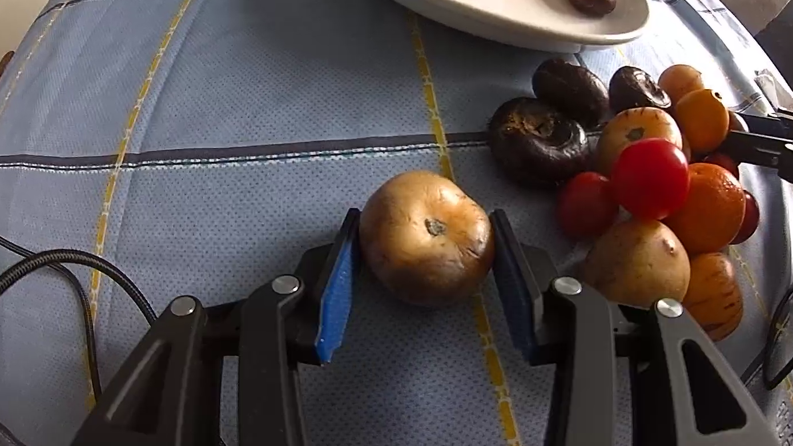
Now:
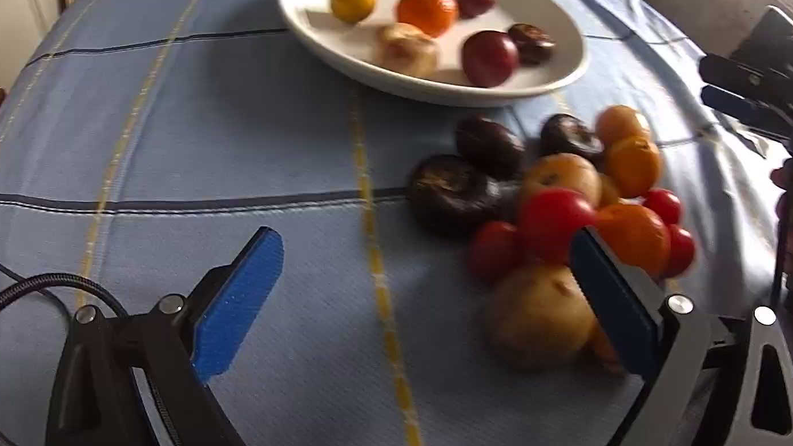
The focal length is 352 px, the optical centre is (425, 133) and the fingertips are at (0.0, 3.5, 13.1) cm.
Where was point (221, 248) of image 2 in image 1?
[272, 202]
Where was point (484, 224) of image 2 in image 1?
[576, 175]
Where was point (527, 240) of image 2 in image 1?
[619, 194]
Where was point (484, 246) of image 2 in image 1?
[578, 200]
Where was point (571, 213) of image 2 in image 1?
[672, 166]
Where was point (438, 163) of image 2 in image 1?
[523, 106]
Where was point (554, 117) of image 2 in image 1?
[625, 70]
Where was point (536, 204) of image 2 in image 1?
[632, 155]
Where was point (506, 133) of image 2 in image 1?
[593, 78]
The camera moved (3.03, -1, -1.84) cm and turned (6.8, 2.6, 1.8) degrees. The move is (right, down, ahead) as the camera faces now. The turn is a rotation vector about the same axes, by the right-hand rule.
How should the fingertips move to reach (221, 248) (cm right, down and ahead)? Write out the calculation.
Match in image 1: (272, 202)
Lens distortion: too large to triangulate
Estimated depth ≈ 13.8 cm
Right of the camera ≈ -9.5 cm
Down from the camera ≈ 5.4 cm
Offset = (right, down, depth) - fingertips = (-9.5, 5.4, 13.8) - (0.0, 3.5, 13.1) = (-9.5, 1.9, 0.7) cm
Between the fingers? no
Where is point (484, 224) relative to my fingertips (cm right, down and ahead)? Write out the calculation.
Match in image 1: (576, 175)
Lens distortion: too large to triangulate
Estimated depth ≈ 15.6 cm
Right of the camera ≈ 2.7 cm
Down from the camera ≈ 4.2 cm
Offset = (right, down, depth) - fingertips = (2.7, 4.2, 15.6) - (0.0, 3.5, 13.1) = (2.7, 0.7, 2.5) cm
Between the fingers? no
